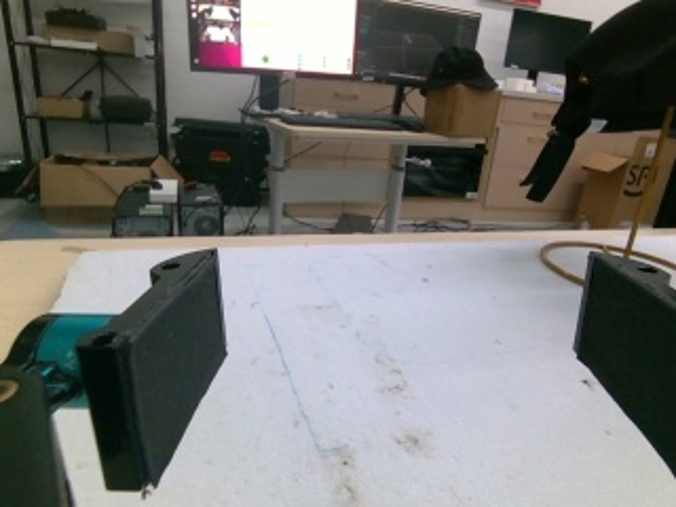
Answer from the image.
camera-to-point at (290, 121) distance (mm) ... 1518
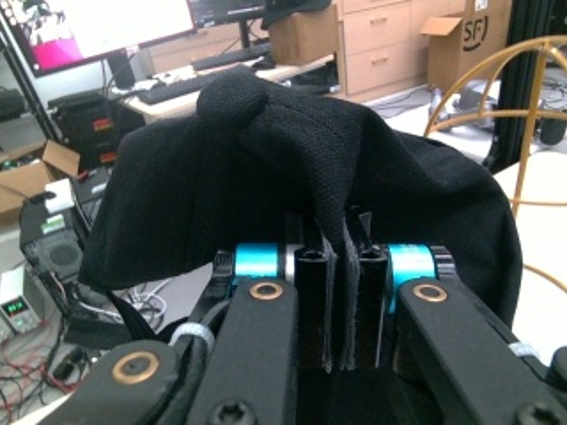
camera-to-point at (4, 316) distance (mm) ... 1309
